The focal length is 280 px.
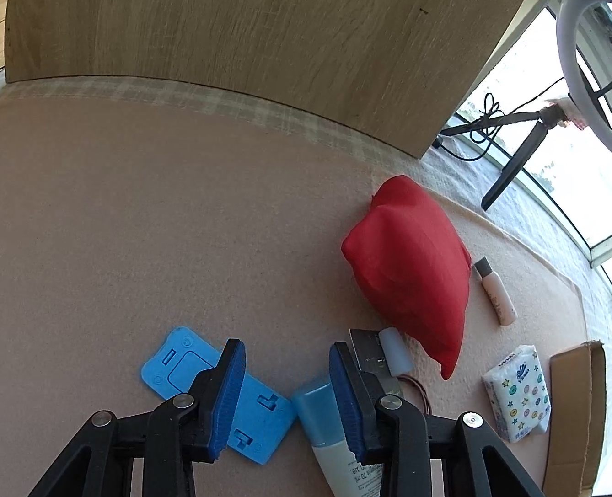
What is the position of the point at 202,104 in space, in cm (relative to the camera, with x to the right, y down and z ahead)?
(-9.0, -13.2, 21.6)

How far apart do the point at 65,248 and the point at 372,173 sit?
24.2 cm

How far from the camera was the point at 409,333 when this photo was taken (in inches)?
6.01

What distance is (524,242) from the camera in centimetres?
33.3

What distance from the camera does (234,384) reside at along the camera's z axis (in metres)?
0.09

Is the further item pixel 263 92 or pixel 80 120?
pixel 263 92

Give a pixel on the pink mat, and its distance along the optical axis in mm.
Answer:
(103, 235), 134 mm

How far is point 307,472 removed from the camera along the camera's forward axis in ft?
0.38

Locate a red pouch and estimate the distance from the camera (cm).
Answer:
[410, 268], 14.1 cm

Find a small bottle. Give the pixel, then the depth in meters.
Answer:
(496,293), 0.221 meters

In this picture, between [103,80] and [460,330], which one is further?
[103,80]

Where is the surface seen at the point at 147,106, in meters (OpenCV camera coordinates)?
(-0.134, -0.128, 0.195)

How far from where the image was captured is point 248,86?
0.769 ft

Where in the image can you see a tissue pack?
(518, 394)

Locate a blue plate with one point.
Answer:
[174,363]

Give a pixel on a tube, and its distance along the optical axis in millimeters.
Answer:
[317, 411], 108 millimeters

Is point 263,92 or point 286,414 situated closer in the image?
point 286,414

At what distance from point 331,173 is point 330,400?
169 mm

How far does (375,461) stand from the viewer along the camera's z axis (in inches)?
2.23

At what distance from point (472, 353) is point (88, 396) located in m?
0.27

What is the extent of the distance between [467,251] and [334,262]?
0.11 meters

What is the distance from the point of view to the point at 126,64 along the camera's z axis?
0.20 meters

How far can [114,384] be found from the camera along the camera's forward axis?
0.336 feet
